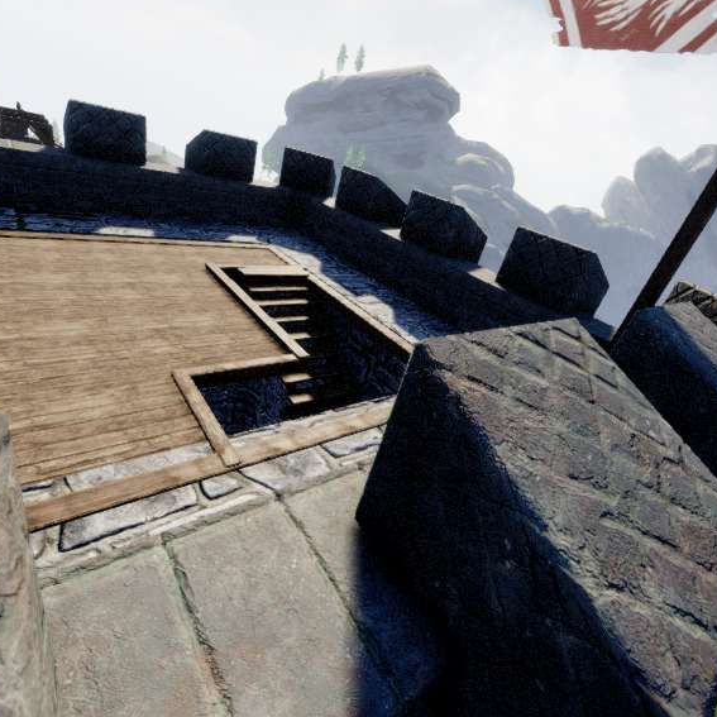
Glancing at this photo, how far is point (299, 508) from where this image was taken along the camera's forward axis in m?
1.94

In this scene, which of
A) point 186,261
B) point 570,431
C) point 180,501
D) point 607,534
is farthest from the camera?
point 186,261

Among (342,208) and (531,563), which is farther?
(342,208)

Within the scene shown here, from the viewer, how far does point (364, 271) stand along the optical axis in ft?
30.7

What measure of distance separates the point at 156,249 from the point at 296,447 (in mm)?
5597

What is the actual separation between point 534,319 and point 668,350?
11.6 feet

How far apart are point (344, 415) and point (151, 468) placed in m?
1.96

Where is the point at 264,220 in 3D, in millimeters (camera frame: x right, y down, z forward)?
(-2538, -3749, 10816)

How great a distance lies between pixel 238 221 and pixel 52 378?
25.0 feet

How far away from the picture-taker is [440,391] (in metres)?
1.46

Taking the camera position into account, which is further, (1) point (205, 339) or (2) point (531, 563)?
(1) point (205, 339)

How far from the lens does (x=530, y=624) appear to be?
1306 mm

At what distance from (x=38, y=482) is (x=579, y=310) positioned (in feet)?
23.6

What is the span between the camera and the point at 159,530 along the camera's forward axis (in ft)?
9.00

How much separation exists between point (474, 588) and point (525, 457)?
20.0 inches

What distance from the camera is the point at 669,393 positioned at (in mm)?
3046

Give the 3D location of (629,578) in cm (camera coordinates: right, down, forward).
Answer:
(83, 68, 129)

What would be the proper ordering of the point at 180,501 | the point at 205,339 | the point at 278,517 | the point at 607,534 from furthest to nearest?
1. the point at 205,339
2. the point at 180,501
3. the point at 278,517
4. the point at 607,534

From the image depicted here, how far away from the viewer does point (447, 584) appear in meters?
1.56

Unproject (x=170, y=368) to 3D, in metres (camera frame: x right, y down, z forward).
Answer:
(-2.06, 0.10, 4.35)

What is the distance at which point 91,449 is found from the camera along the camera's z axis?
318 cm

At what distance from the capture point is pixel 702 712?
1.12 metres
